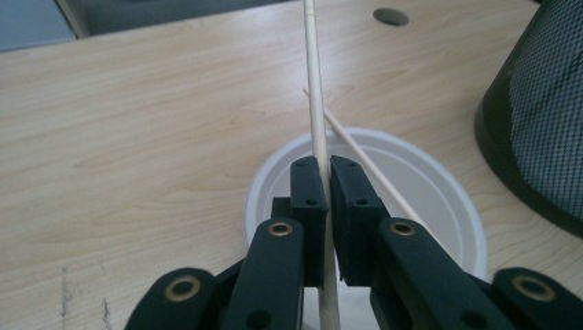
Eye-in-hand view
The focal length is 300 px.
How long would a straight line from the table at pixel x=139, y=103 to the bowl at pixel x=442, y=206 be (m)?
The distance from the table at pixel x=139, y=103 to the bowl at pixel x=442, y=206 is 0.266 meters.

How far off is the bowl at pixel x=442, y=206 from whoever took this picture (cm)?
The bowl at pixel x=442, y=206 appears at a camera distance of 18.7 centimeters.

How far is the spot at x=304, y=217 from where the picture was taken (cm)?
The distance between the lens and the spot at x=304, y=217 is 8.0 centimeters.

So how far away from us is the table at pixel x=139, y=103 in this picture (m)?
From the lens, the table at pixel x=139, y=103 is about 0.276 meters away.

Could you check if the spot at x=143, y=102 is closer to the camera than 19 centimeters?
No.

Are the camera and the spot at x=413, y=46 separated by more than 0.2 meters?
Yes.

